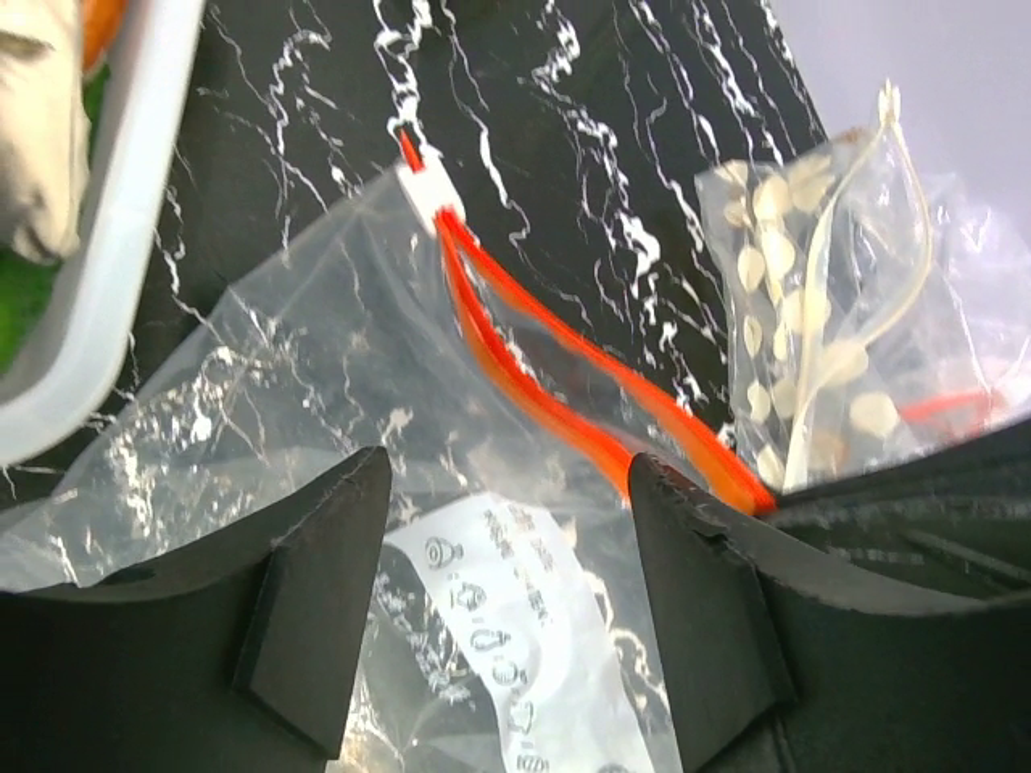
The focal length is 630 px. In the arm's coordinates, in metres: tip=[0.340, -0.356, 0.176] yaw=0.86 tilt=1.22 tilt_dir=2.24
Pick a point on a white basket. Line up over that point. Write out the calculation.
White basket: pixel (62, 374)
Going straight down, the gripper lands at: (347, 527)
Offset right in the picture ≈ -0.101 m
Offset up in the picture ≈ 0.025 m
Picture right, in the arm's axes = (cos(yaw), sin(yaw)) = (cos(0.86), sin(0.86)) = (0.652, 0.758)
Picture up, in the arm's axes = (-sin(yaw), cos(yaw)) = (-0.758, 0.652)
Move = offset right × picture right + offset up × picture up = -0.101 × (0.652, 0.758) + 0.025 × (-0.758, 0.652) = (-0.085, -0.060) m
New position = tip + move = (0.340, -0.356) + (-0.085, -0.060) = (0.255, -0.416) m
Length of the move = √((-0.085)² + (-0.060)²) = 0.104 m
Lined up before moving (within 0.02 m)? 0.104 ≥ 0.02, so no
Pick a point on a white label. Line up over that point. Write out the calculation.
White label: pixel (500, 570)
Going straight down, the gripper lands at: (347, 527)
Offset right in the picture ≈ 0.077 m
Offset up in the picture ≈ -0.016 m
Picture right, in the arm's axes = (cos(yaw), sin(yaw)) = (cos(0.86), sin(0.86)) = (0.652, 0.758)
Picture up, in the arm's axes = (-sin(yaw), cos(yaw)) = (-0.758, 0.652)
Move = offset right × picture right + offset up × picture up = 0.077 × (0.652, 0.758) + (-0.016) × (-0.758, 0.652) = (0.062, 0.048) m
New position = tip + move = (0.340, -0.356) + (0.062, 0.048) = (0.402, -0.308) m
Length of the move = √(0.062² + 0.048²) = 0.078 m
Lined up before moving (within 0.02 m)? 0.078 ≥ 0.02, so no
